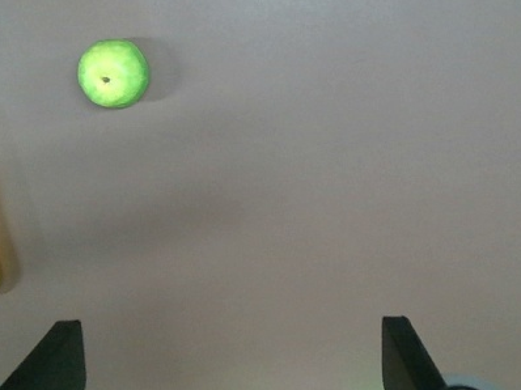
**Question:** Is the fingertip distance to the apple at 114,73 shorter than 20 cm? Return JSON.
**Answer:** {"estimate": false}

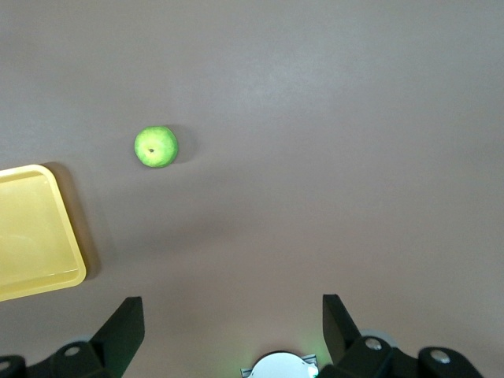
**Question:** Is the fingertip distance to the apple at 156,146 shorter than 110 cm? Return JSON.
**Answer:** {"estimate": true}

